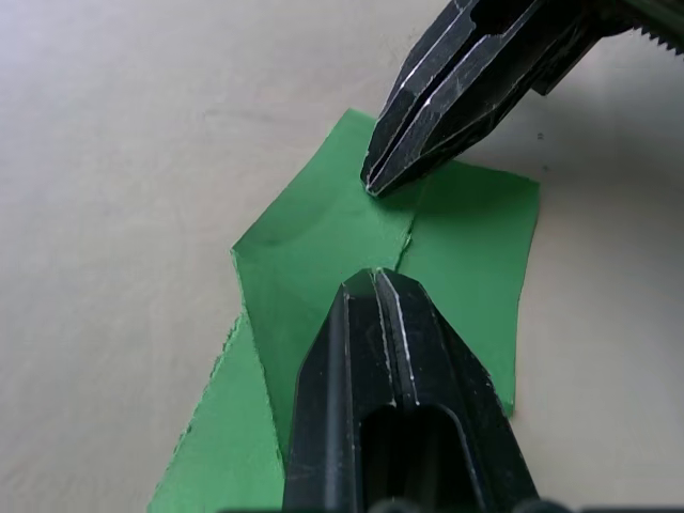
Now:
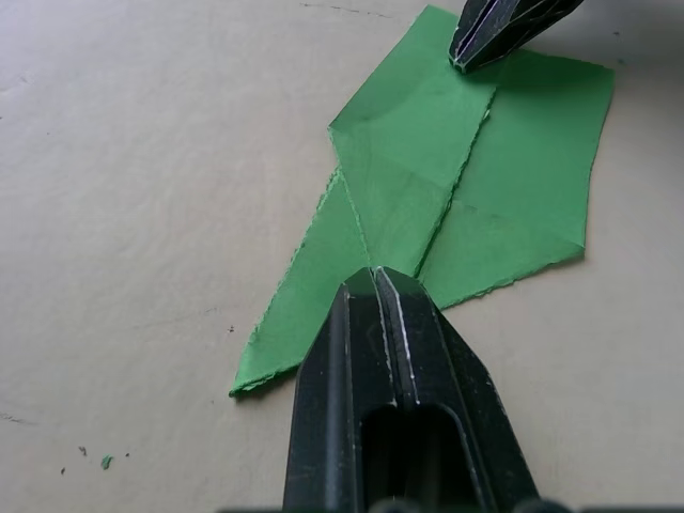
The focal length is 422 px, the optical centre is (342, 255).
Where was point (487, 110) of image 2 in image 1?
[408, 236]
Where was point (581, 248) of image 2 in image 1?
[511, 405]
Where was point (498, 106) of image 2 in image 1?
[419, 230]
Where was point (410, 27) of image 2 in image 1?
[327, 136]
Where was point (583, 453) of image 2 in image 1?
out of view
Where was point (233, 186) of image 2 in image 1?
[111, 351]
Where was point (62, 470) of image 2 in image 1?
out of view
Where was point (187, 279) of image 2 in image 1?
[39, 492]
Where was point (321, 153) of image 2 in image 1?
[219, 300]
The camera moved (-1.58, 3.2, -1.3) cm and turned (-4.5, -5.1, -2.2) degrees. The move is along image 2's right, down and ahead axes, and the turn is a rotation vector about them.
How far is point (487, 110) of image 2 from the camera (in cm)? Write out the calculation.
Same point in image 1: (408, 236)
Lens distortion: small
With the camera's turn undone = (408, 236) rotated by (4.5, 5.1, 2.2) degrees = (449, 205)
Disparity in y = 205 - 110 = 95 px
Pixels from centre = 205 - 255 = -50 px
Depth = (focal length * move down - pixels from centre * move ahead) / disparity = (422 * 3.2 - (-50) * (-1.3)) / 95 = (1350.4 - 65) / 95 = 1285.4 / 95 = 13.5 cm
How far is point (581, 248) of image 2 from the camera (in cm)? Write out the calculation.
Same point in image 1: (511, 405)
Lens distortion: small
With the camera's turn undone = (511, 405) rotated by (4.5, 5.1, 2.2) degrees = (546, 381)
Disparity in y = 381 - 248 = 133 px
Pixels from centre = 381 - 255 = 126 px
Depth = (focal length * move down - pixels from centre * move ahead) / disparity = (422 * 3.2 - 126 * (-1.3)) / 133 = (1350.4 - (-163.8)) / 133 = 1514.2 / 133 = 11.4 cm
